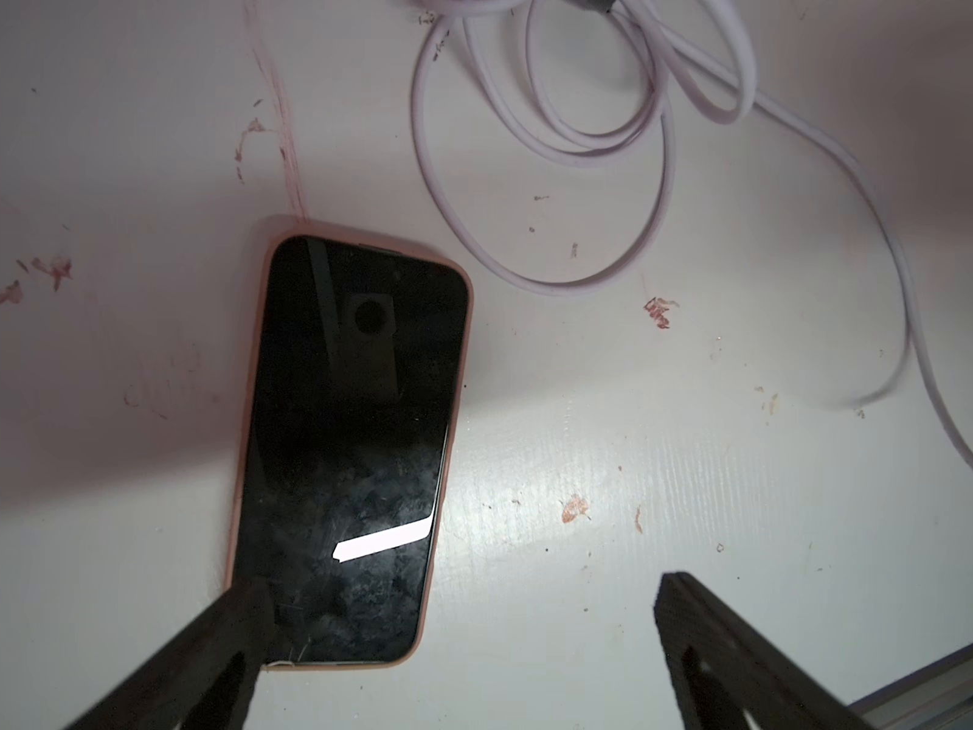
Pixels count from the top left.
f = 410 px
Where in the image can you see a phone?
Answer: (351, 442)
